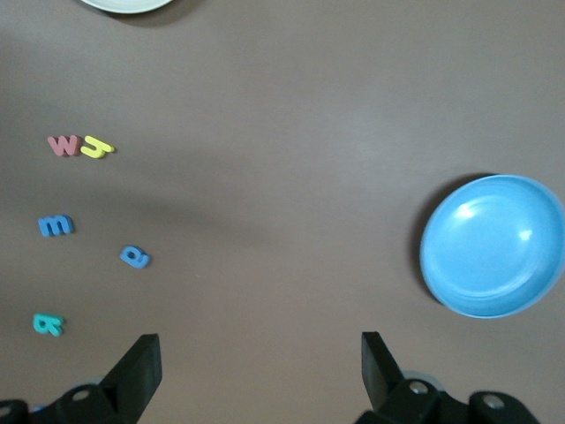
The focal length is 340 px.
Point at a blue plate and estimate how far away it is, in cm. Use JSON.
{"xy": [493, 246], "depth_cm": 46.8}
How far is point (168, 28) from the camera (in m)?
0.41
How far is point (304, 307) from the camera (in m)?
0.48
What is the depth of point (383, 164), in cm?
44.8
